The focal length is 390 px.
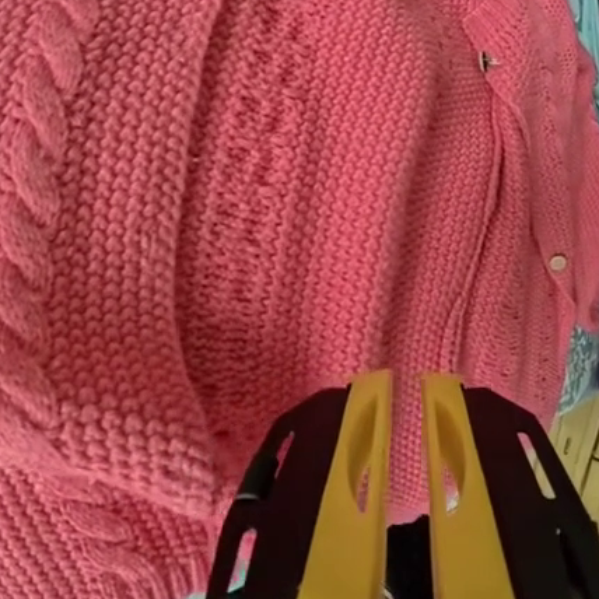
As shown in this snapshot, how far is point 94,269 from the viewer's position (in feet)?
0.461

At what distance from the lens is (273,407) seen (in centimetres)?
19.3

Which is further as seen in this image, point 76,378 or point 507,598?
point 76,378

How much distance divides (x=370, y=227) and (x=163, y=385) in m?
0.120

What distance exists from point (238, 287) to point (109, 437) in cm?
8.4

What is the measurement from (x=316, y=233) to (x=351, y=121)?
58 millimetres

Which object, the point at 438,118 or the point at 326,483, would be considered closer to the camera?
the point at 326,483

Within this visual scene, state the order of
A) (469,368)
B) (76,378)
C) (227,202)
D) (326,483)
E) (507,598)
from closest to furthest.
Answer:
(507,598) → (326,483) → (76,378) → (227,202) → (469,368)

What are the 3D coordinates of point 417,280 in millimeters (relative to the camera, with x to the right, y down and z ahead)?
(72, -13, 239)

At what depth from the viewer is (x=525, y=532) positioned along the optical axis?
58mm

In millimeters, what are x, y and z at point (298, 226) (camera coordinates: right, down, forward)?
(-1, -35, 189)

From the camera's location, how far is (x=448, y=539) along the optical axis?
0.202 feet

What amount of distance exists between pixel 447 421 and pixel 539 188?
0.933 ft

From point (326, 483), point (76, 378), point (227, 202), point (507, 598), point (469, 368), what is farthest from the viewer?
point (469, 368)

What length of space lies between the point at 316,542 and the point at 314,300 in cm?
14.1

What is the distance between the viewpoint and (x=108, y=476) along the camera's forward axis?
12.3 centimetres

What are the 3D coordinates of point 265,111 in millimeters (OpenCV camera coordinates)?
(-19, -84, 173)

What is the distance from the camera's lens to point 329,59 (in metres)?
0.180

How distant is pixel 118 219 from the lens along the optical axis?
144 mm

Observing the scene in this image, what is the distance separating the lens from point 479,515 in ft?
0.212

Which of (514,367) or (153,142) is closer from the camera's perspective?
(153,142)

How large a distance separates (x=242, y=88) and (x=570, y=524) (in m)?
0.193

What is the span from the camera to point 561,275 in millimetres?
339
